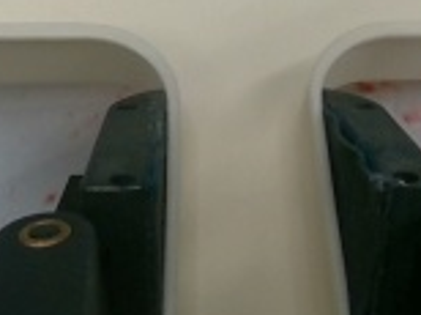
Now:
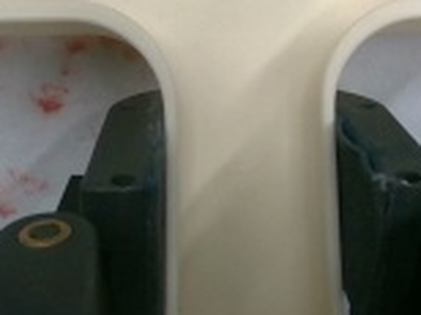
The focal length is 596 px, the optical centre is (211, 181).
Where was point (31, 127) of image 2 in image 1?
hidden
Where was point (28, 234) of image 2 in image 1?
on the gripper
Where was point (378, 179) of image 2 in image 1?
on the gripper
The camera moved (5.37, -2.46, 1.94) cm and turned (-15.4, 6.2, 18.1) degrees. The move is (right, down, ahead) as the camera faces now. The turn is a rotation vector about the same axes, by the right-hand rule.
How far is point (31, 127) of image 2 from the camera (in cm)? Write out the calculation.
Same point in image 1: hidden, so can't triangulate
Depth: about 11.0 cm
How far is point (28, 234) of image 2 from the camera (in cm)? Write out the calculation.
Same point in image 1: it moves with the camera, so can't triangulate
Depth: about 6.4 cm
